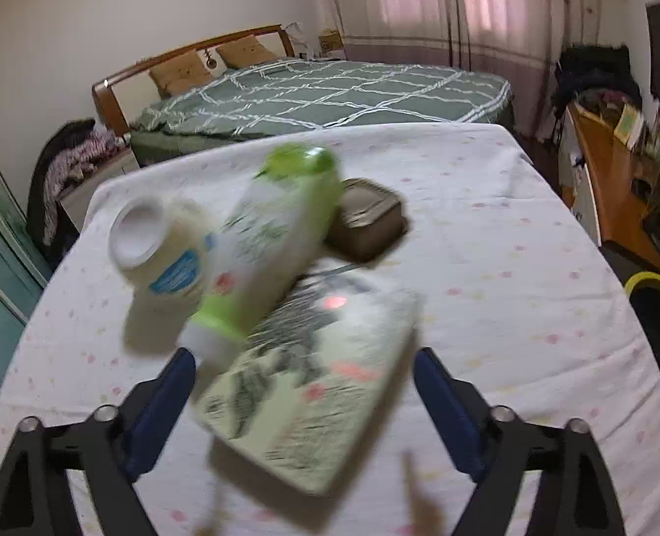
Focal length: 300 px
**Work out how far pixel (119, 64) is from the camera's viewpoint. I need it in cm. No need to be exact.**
about 142 cm

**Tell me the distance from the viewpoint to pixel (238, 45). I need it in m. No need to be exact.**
about 1.99 m

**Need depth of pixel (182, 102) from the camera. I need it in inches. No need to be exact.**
about 62 in

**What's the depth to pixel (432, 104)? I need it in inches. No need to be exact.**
about 41 in

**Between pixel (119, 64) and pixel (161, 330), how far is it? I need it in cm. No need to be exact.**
about 240 cm

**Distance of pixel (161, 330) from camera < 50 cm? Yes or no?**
yes

